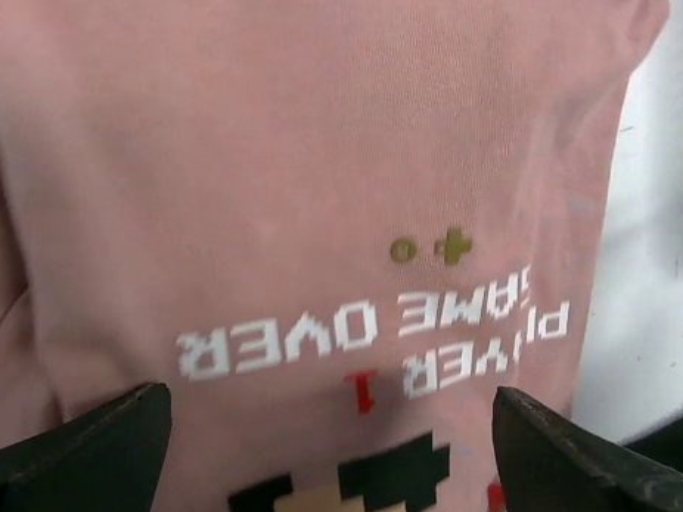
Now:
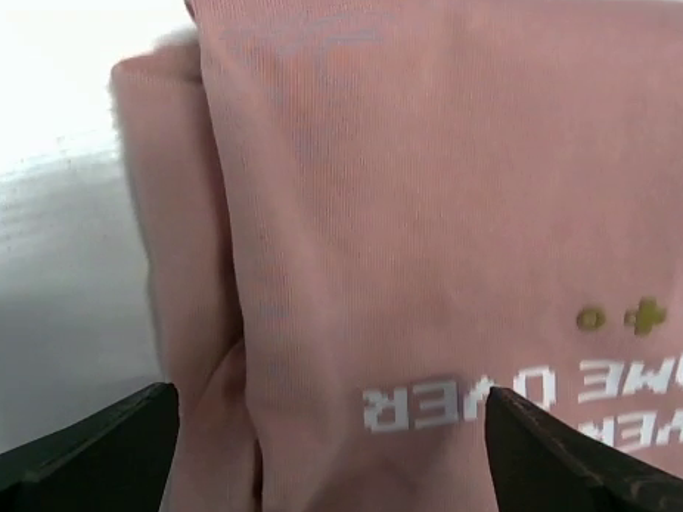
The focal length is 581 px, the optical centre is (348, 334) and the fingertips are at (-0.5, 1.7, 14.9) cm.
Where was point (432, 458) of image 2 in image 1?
[257, 402]
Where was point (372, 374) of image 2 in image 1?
[186, 318]
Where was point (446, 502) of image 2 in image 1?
[275, 447]
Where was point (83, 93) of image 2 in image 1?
out of view
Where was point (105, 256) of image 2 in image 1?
out of view
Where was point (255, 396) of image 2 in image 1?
[52, 350]
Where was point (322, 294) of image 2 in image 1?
[125, 230]
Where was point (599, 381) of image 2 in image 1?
[417, 314]
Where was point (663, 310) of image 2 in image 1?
[469, 239]
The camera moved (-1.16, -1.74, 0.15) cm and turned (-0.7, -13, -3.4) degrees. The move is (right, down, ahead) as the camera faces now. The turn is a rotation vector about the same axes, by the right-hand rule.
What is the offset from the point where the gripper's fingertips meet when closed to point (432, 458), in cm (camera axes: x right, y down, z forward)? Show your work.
Match in image 1: (257, 402)
Lens distortion: small
Without the rotation = (257, 402) rotated by (0.7, 13, 3.4) degrees = (386, 393)
Disparity in y = 393 - 458 = -65 px
Pixels from centre = 393 - 334 = 59 px
Depth = (focal length * move down - pixels from centre * move ahead) / disparity = (581 * (-1.74) - 59 * 0.15) / (-65) = (-1010.94 - 8.85) / (-65) = -1019.79 / (-65) = 15.7 cm
Right of the camera = (x - centre x) * depth / focal length = (432 - 348) * 15.7 / 581 = 2.3 cm
Down from the camera = (y - centre y) * depth / focal length = (458 - 334) * 15.7 / 581 = 3.4 cm
Offset = (right, down, depth) - fingertips = (2.3, 3.4, 15.7) - (-0.5, 1.7, 14.9) = (2.8, 1.7, 0.8) cm
Between the fingers? maybe
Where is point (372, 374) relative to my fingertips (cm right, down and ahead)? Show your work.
Match in image 1: (186, 318)
Lens distortion: small
Without the rotation = (186, 318) rotated by (0.7, 13, 3.4) degrees = (323, 306)
Disparity in y = 306 - 374 = -68 px
Pixels from centre = 306 - 334 = -28 px
Depth = (focal length * move down - pixels from centre * move ahead) / disparity = (581 * (-1.74) - (-28) * 0.15) / (-68) = (-1010.94 - (-4.2)) / (-68) = -1006.74 / (-68) = 14.8 cm
Right of the camera = (x - centre x) * depth / focal length = (372 - 348) * 14.8 / 581 = 0.6 cm
Down from the camera = (y - centre y) * depth / focal length = (374 - 334) * 14.8 / 581 = 1.0 cm
Offset = (right, down, depth) - fingertips = (0.6, 1.0, 14.8) - (-0.5, 1.7, 14.9) = (1.1, -0.7, -0.1) cm
Between the fingers? yes
